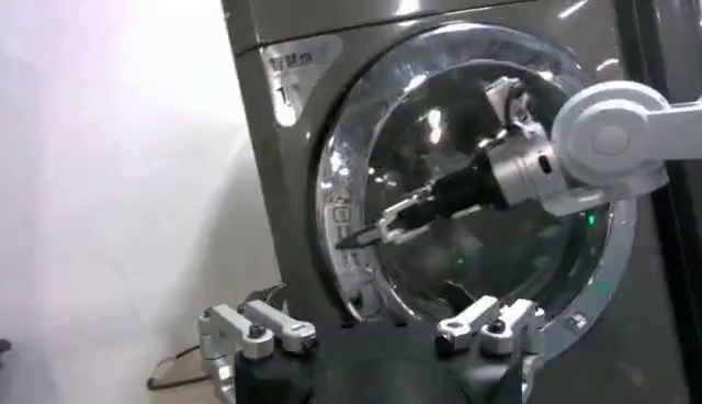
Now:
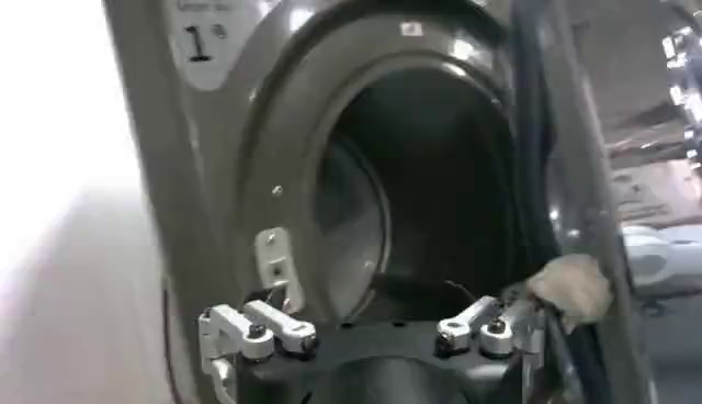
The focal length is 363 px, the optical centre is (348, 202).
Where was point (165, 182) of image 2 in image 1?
[267, 180]
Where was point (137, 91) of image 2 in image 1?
[253, 127]
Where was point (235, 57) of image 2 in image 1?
[305, 103]
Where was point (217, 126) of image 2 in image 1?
[294, 147]
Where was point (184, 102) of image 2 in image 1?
[276, 134]
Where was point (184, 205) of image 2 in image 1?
[277, 194]
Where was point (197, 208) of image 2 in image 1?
[283, 195]
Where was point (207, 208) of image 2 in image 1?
[288, 196]
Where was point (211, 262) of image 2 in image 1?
[290, 228]
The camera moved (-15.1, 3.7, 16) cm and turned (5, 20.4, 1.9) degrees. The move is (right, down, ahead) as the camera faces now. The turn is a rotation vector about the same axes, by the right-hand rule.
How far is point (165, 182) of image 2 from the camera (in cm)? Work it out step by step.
Match in image 1: (267, 180)
Lens distortion: small
With the camera's turn undone = (267, 180) rotated by (-5, -20.4, -1.9) degrees = (112, 217)
Disparity in x = 112 - 165 = -53 px
Pixels from centre = 112 - 348 = -236 px
Depth = (focal length · move right - pixels from centre · move ahead) / disparity = (363 · (-15.1) - (-236) · 16) / (-53) = (-5481.3 - (-3776)) / (-53) = -1705.3 / (-53) = 32.2 cm
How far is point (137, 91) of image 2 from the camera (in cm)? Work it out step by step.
Match in image 1: (253, 127)
Lens distortion: small
With the camera's turn undone = (253, 127) rotated by (-5, -20.4, -1.9) degrees = (94, 155)
Disparity in y = 155 - 91 = 64 px
Pixels from centre = 155 - 202 = -47 px
Depth = (focal length · move down - pixels from centre · move ahead) / disparity = (363 · 3.7 - (-47) · 16) / 64 = (1343.1 - (-752)) / 64 = 2095.1 / 64 = 32.7 cm
